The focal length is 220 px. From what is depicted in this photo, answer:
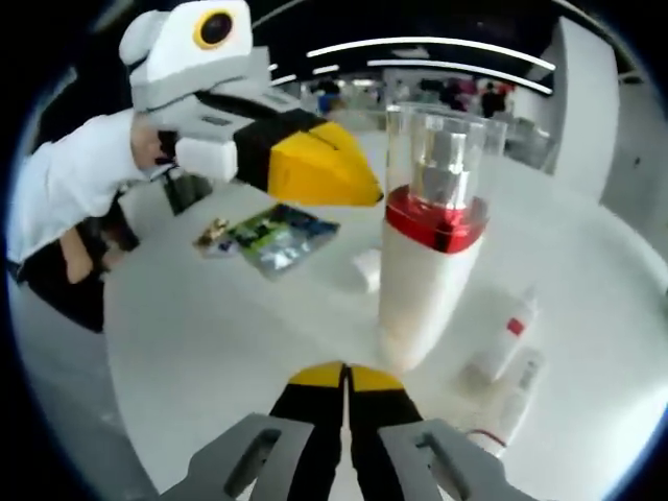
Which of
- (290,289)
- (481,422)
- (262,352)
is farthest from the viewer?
(290,289)

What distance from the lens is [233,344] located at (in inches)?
6.87

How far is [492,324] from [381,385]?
0.150m

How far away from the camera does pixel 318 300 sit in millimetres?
211

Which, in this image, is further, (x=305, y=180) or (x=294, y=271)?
(x=294, y=271)

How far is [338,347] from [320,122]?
6.34 inches

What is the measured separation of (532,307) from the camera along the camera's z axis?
0.146m

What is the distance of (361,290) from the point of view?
217 millimetres

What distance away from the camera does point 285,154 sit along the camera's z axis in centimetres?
7.5

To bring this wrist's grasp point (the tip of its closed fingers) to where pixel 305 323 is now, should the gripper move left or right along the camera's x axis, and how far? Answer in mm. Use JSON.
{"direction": "left", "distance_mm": 48}

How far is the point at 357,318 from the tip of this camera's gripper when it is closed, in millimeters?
65

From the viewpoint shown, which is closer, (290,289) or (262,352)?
(262,352)

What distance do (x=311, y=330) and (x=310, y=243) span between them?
0.397ft

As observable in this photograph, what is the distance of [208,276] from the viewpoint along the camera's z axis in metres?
0.247

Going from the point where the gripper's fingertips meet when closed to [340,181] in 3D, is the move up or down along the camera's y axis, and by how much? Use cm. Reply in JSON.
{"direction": "up", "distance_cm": 8.6}

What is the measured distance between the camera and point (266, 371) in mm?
157

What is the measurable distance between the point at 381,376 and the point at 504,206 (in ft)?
1.356

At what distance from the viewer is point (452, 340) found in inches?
6.53

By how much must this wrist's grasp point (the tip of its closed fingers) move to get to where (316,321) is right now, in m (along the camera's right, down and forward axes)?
(-0.038, -0.001, 0.065)

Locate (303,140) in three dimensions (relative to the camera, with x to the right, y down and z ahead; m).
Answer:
(-0.018, -0.051, 0.083)

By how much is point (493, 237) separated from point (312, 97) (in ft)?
10.130

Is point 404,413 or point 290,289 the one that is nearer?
point 404,413

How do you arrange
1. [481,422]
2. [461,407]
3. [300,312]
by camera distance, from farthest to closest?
[300,312]
[461,407]
[481,422]

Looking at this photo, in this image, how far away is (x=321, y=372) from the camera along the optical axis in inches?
3.79

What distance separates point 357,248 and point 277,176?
189 mm

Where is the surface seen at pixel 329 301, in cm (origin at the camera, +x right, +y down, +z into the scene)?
(-1.6, 3.8, 20.9)

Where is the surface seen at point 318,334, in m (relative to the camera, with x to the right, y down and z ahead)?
(-0.024, 0.063, 0.183)
